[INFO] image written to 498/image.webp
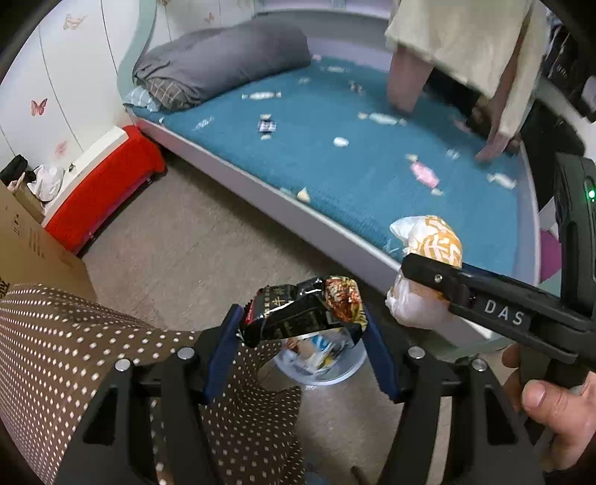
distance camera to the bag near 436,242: 163 mm
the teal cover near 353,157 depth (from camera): 571 mm
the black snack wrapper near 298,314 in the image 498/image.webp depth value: 109 mm
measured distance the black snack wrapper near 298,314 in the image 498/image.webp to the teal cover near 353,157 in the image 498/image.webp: 559 mm
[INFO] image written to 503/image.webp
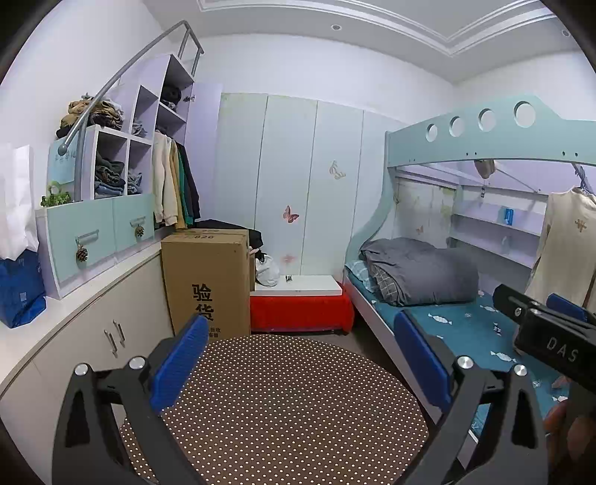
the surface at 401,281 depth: 1337 mm
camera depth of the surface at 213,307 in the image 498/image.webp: 815 mm
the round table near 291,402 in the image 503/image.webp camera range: 371 mm
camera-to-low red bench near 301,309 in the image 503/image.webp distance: 1610 mm
